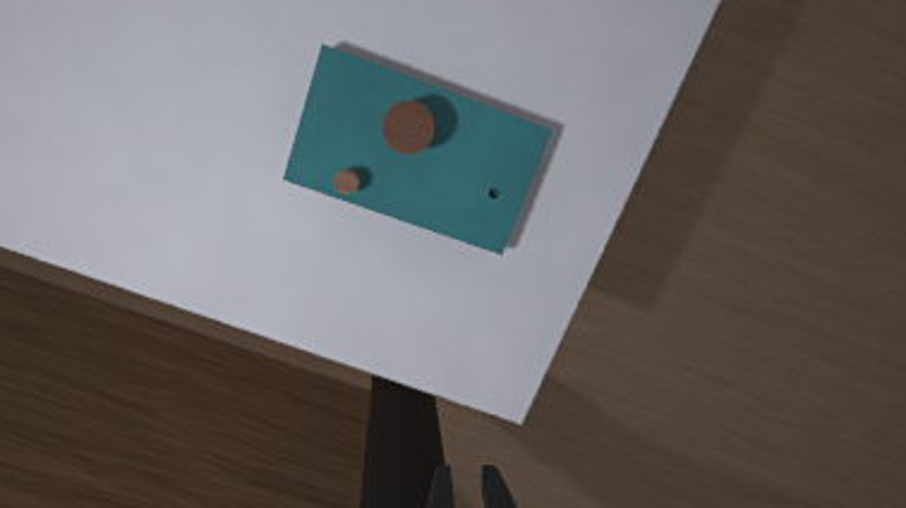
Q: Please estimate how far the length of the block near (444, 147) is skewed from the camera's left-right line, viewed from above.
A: 20°
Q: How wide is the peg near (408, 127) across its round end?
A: 3cm
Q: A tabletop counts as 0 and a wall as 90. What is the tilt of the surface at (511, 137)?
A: 0°
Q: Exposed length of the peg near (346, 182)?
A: 2cm
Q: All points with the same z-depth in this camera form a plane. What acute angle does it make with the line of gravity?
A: 78°
